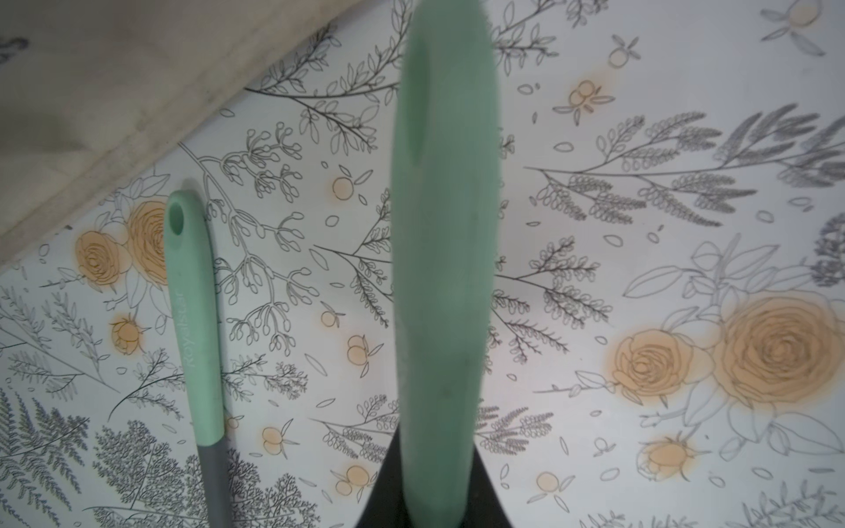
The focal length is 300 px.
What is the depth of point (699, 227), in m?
0.105
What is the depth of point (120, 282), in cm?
15.2
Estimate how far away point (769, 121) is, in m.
0.096
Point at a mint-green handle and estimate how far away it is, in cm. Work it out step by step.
Position in the image: (189, 265)
Opposite edges: (181, 190), (207, 445)
Span in pixels = sqrt((207 - 181)^2 + (445 - 190)^2) = 256 px
True span ≈ 11.4 cm
Depth = focal length * true span / span in pixels = 300 * 11.4 / 256 = 13.4 cm
